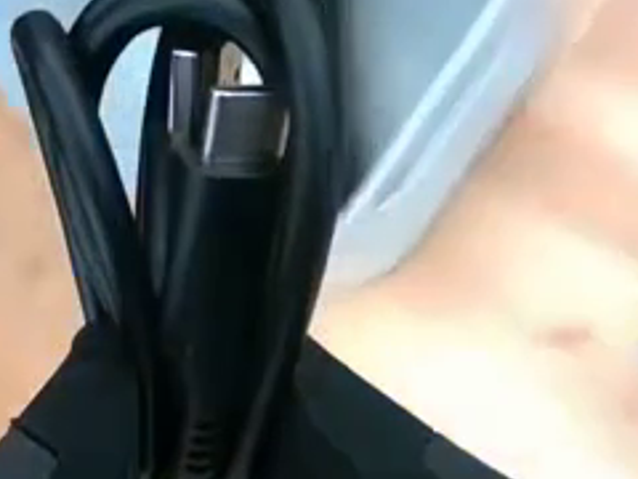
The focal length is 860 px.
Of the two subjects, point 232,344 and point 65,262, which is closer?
point 232,344

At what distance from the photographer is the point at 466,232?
1.060 ft

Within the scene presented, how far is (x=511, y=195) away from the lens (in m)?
0.320

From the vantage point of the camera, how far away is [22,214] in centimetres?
40.3

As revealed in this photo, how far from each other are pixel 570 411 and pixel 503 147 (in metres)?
0.092

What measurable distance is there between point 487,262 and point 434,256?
0.060 ft

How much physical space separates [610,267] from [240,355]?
0.233 metres

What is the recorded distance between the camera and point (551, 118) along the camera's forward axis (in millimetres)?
321

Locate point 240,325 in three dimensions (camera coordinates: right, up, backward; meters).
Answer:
(-0.008, -0.009, -0.091)

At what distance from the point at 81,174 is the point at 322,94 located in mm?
27

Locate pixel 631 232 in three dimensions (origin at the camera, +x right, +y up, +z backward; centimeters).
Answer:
(9.7, 0.3, -30.4)

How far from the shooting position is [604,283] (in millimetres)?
304

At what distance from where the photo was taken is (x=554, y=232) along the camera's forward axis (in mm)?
312

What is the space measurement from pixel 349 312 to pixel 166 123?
247 mm

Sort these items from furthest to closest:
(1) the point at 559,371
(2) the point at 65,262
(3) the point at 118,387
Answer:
(2) the point at 65,262
(1) the point at 559,371
(3) the point at 118,387

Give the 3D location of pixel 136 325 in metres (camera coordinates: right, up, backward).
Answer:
(-0.020, -0.009, -0.092)

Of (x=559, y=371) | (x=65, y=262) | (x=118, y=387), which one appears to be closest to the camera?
(x=118, y=387)

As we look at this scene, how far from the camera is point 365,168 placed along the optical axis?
13.32 inches

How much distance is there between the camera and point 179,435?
0.093m

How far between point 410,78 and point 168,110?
25.7 centimetres

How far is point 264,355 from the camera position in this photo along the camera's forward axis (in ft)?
0.301

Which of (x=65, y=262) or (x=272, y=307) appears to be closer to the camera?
(x=272, y=307)
